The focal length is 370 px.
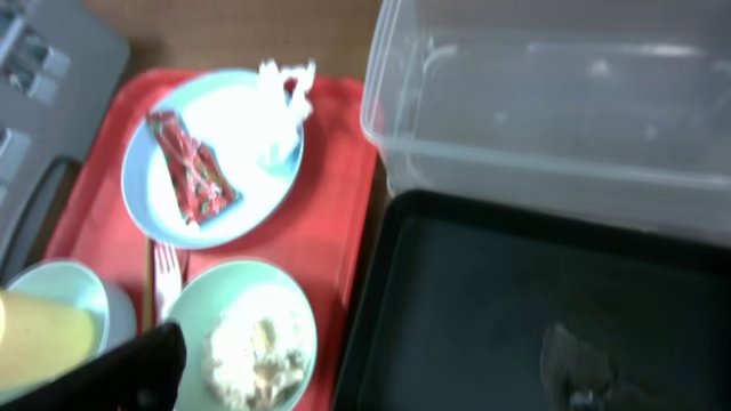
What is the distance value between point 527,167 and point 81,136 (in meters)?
0.441

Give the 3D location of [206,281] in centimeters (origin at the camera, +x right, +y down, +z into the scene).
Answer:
(-11.8, 5.9, 28.1)

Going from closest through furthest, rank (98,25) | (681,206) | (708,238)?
(681,206), (708,238), (98,25)

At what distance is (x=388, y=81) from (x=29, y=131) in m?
0.347

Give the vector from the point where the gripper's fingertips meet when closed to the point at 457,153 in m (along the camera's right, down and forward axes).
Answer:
(0.057, -0.065, 0.125)

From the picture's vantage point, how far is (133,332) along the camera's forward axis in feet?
1.016

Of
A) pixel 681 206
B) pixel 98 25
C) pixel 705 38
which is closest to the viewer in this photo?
pixel 681 206

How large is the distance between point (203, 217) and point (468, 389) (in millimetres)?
260

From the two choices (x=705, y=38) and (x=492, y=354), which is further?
(x=705, y=38)

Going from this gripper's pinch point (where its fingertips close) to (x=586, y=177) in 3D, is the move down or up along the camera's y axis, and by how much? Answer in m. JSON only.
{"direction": "up", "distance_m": 0.050}

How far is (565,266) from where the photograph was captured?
0.280 meters

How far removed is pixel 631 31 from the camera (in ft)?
1.023

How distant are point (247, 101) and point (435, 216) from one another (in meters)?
0.221

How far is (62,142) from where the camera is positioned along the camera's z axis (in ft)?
1.239

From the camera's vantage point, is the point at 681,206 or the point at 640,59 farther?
the point at 640,59

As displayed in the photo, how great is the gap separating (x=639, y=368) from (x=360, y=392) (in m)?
0.195

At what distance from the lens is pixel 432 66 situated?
36.0cm

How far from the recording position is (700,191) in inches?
7.67

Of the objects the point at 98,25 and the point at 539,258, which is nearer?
the point at 539,258

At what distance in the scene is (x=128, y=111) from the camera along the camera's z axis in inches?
16.01

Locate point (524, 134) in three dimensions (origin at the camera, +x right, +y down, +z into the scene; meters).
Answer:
(0.142, -0.061, 0.321)

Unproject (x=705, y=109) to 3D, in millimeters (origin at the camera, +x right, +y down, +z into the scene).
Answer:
(280, -78, 300)

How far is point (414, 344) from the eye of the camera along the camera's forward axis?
281mm

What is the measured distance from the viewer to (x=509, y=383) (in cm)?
26.1

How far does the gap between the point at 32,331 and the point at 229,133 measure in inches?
8.69

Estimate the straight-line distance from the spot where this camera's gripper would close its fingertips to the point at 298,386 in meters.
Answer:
0.207

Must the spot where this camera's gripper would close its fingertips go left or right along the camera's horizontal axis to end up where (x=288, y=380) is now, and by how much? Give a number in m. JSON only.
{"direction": "left", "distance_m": 0.054}
